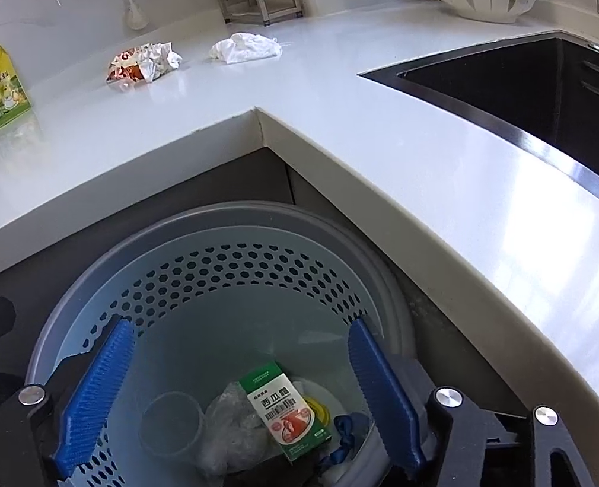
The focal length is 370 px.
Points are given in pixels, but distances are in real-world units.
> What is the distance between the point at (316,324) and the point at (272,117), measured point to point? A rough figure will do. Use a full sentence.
The point at (316,324) and the point at (272,117) sit about 20 centimetres from each other.
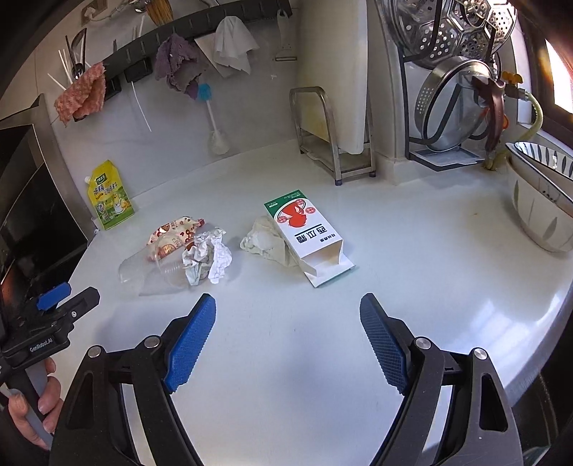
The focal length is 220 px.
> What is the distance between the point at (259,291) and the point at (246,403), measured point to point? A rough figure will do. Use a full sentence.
The point at (259,291) and the point at (246,403) sit about 12 centimetres from each other.
